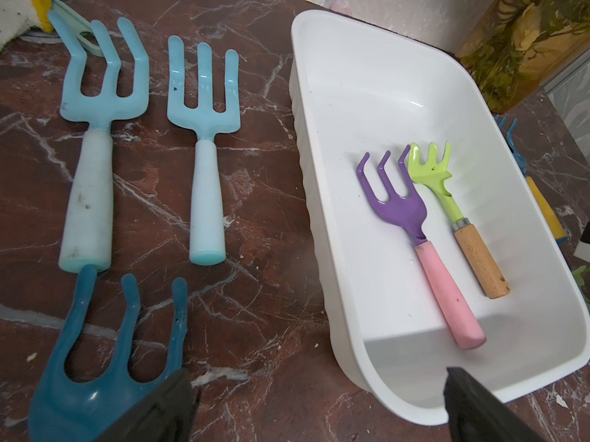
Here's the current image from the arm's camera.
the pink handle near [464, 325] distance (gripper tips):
0.205 metres
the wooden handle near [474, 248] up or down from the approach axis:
down
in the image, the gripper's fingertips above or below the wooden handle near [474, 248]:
below
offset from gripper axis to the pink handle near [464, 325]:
right by 0.136 metres, then down by 0.094 metres
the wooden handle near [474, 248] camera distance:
0.296 metres
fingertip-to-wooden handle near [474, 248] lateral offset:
right by 0.176 metres
